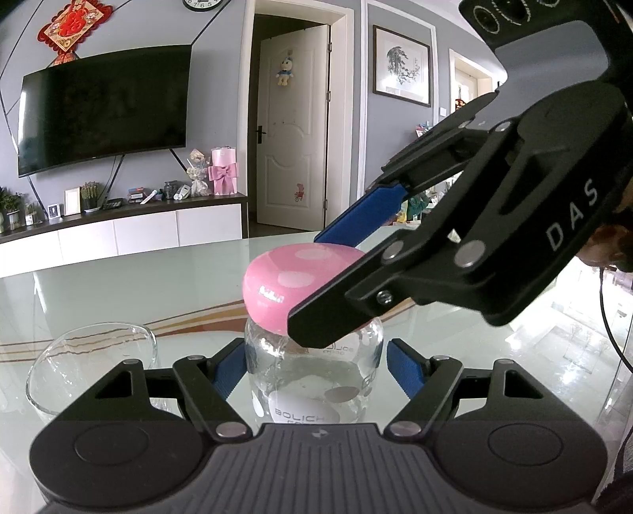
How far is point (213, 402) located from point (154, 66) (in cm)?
275.2

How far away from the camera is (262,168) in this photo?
12.117ft

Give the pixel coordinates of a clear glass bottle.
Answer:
(313, 380)

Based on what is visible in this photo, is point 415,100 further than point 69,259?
Yes

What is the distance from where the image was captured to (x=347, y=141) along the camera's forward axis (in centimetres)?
329.6

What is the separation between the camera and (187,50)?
1.793 metres

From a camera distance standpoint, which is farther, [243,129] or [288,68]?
[288,68]

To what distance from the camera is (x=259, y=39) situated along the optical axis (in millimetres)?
3263

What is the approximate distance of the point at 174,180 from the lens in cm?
209.1

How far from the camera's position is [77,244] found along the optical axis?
146.6 centimetres

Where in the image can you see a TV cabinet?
(119, 222)

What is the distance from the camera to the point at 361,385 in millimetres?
113

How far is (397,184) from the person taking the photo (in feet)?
0.430

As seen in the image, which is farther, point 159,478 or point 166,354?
point 166,354

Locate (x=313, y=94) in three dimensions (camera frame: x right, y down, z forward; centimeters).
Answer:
(-9.8, -226.8, 329.2)

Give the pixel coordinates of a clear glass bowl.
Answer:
[91, 364]

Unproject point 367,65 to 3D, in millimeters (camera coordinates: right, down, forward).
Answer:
(576, -2563, 2979)

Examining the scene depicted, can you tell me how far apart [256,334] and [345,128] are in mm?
3625

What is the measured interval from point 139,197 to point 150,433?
2296mm

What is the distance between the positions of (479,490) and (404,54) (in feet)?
14.361
